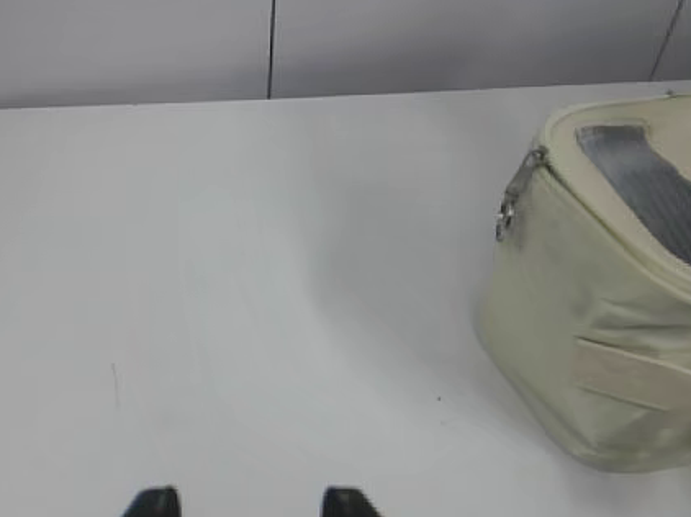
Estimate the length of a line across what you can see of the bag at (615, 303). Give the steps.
True size ~ 19.6 cm
Edges: (615, 102), (615, 472)
Size in pixels = 472 - 102 = 370 px
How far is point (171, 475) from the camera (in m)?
0.436
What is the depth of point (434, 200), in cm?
62.0
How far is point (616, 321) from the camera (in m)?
0.377
